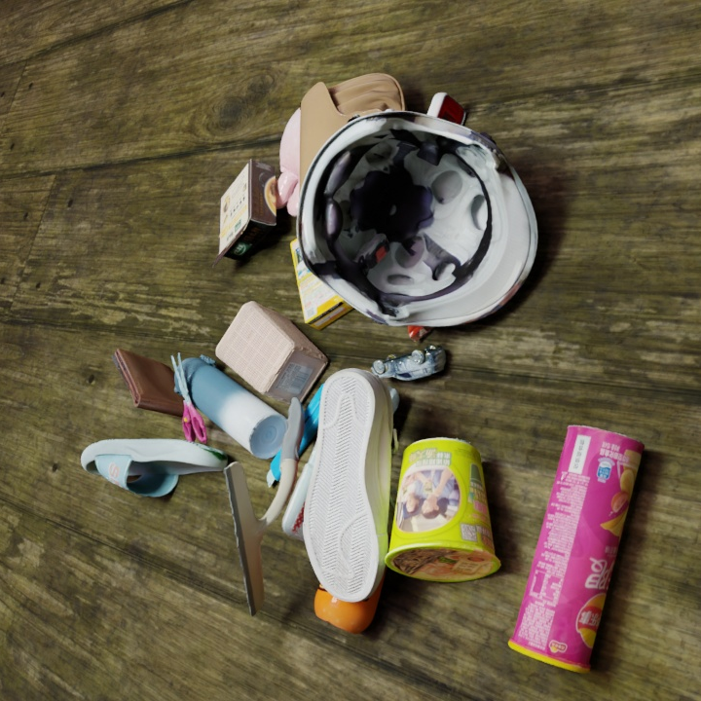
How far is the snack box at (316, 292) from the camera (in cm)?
118.4
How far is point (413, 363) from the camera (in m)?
1.02
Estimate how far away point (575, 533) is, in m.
0.77
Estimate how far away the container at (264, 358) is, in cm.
116.4
